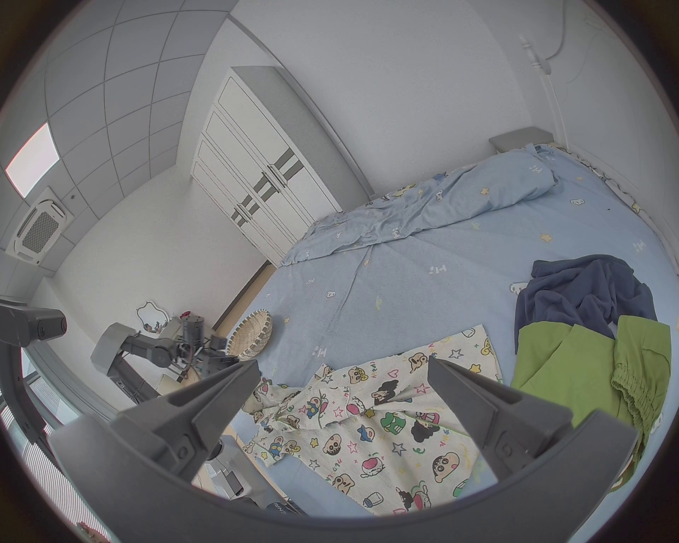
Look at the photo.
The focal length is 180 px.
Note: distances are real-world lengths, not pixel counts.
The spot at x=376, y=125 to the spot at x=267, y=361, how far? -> 177.1 cm.
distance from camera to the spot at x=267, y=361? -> 63.3 cm.
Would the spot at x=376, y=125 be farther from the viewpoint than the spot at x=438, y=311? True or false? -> True.
